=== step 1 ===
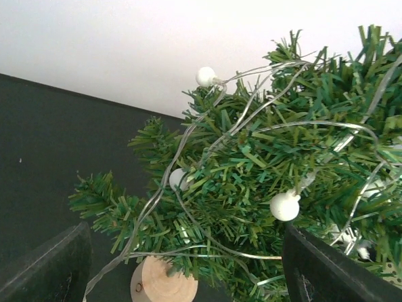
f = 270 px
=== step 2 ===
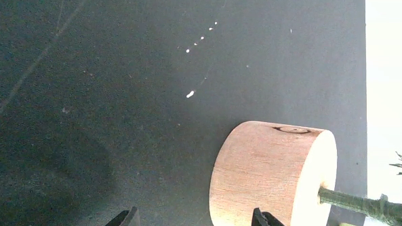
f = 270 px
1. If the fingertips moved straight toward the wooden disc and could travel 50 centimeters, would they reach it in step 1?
yes
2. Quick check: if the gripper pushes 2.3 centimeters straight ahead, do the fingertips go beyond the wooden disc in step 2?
no
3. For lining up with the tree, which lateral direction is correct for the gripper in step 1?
right
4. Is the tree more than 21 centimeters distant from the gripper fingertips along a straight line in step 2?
no
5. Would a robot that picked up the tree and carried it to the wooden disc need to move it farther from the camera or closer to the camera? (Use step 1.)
farther
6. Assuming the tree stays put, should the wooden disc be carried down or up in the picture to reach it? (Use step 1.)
up
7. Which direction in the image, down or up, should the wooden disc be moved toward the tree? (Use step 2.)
down
